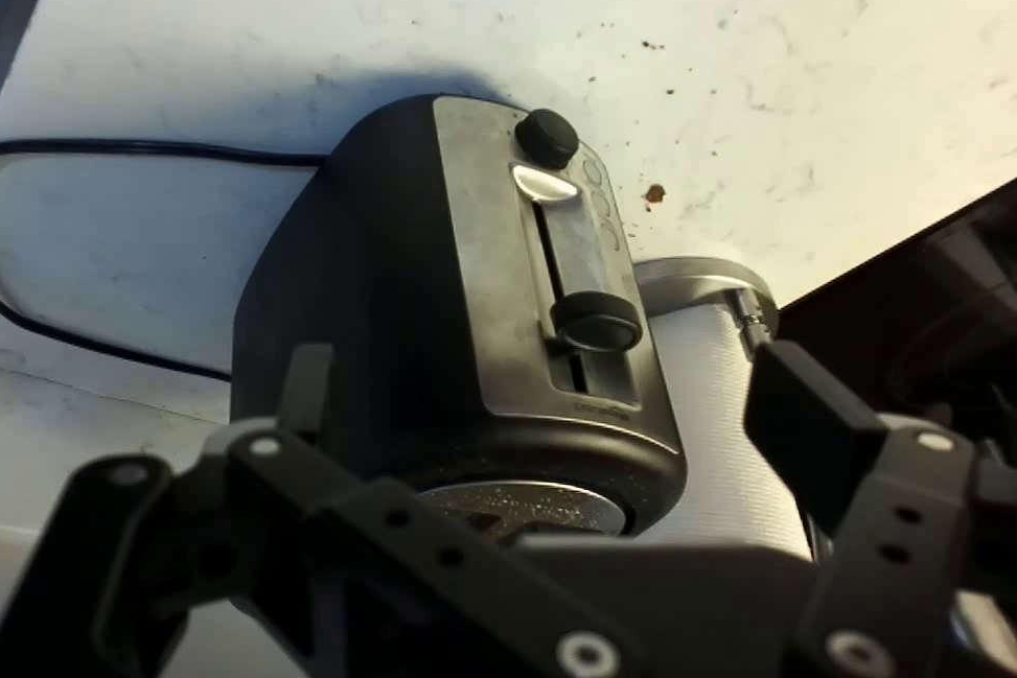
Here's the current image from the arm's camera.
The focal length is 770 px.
the round knob at (546, 139) measured width	27 mm
